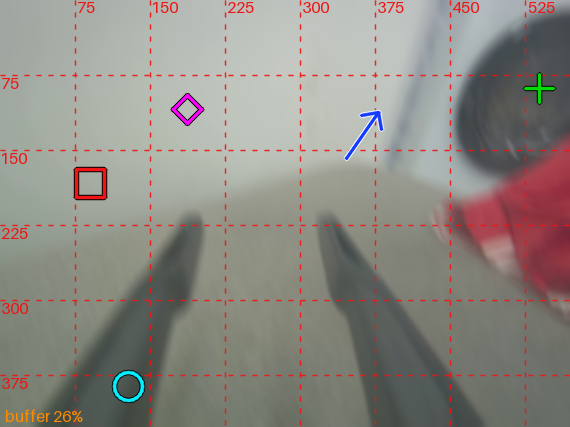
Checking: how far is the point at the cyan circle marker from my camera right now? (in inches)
2.1 inches

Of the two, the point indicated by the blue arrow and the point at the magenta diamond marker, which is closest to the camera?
The point at the magenta diamond marker

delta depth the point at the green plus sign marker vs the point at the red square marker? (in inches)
17.1 inches

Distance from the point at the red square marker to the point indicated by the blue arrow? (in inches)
30.6 inches

